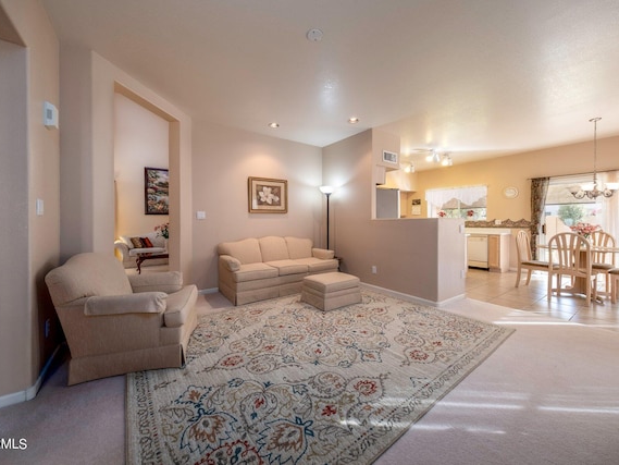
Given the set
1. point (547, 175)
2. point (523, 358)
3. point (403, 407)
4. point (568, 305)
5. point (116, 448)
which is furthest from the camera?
point (547, 175)

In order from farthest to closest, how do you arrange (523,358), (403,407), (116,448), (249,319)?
(249,319)
(523,358)
(403,407)
(116,448)

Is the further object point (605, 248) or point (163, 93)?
point (605, 248)

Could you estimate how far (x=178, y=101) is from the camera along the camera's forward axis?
10.7 feet

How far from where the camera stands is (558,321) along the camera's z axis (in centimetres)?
312

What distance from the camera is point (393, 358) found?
2193 mm

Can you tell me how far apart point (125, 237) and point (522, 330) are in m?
7.65

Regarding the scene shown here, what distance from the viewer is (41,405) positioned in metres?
1.50

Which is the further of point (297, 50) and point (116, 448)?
point (297, 50)

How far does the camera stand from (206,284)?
4.01 meters

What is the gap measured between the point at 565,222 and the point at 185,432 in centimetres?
770

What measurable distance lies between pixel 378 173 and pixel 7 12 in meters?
4.28

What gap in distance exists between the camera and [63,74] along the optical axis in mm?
2160

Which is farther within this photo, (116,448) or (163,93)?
(163,93)

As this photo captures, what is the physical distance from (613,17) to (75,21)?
165 inches

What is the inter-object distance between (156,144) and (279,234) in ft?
15.8

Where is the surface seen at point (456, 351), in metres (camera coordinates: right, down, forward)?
(1.32, 1.08, 2.34)

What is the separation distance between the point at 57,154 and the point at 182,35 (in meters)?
1.50

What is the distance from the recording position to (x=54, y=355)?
6.56 feet

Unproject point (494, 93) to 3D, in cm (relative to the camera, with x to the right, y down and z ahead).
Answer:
(227, -172, 321)

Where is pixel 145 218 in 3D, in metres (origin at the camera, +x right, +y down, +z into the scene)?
(-4.54, -0.39, 6.61)

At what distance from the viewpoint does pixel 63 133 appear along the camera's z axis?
7.05ft

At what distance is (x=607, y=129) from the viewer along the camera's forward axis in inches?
177
